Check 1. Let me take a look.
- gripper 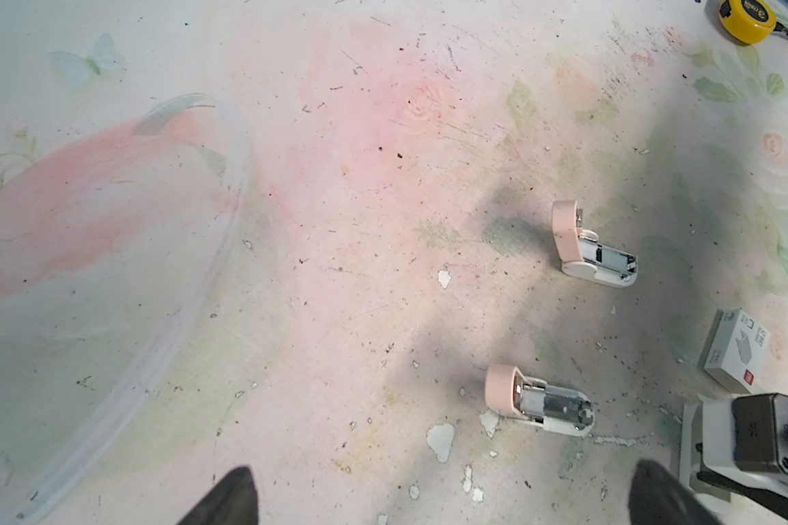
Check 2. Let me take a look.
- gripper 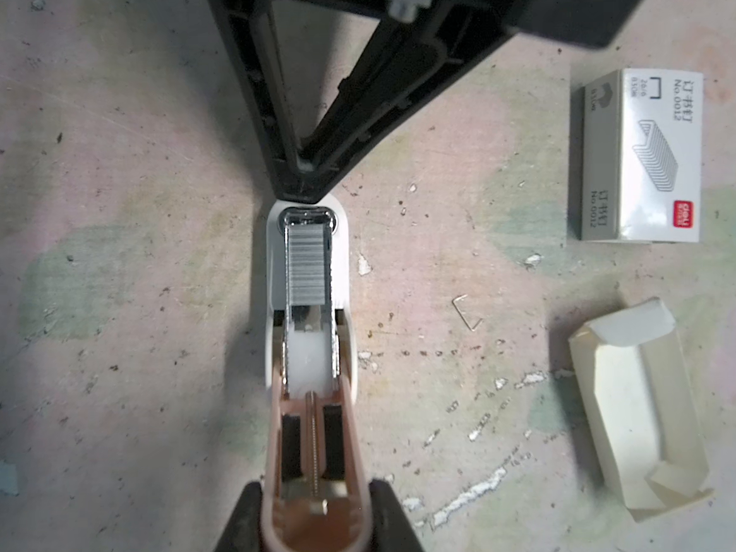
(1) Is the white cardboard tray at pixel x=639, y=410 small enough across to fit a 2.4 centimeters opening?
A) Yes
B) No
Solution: B
